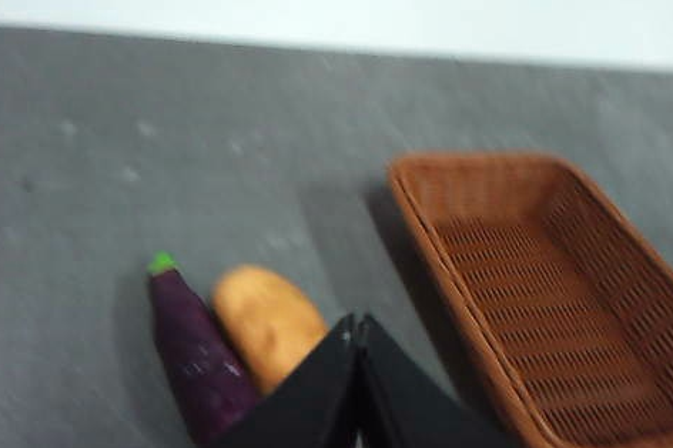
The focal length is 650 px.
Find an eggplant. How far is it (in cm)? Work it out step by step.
Pixel: (214, 393)
Endpoints: (161, 359), (219, 330)
Apparent size = sqrt((219 - 161)^2 + (359 - 330)^2) = 65 px
Actual size: about 3.8 cm
Depth = focal length * actual size / apparent size = 650 * 3.8 / 65 = 38.0 cm
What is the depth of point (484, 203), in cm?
59.4
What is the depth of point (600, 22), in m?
0.934
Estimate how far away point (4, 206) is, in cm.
48.7
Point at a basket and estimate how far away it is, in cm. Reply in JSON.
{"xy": [600, 360], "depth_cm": 49.0}
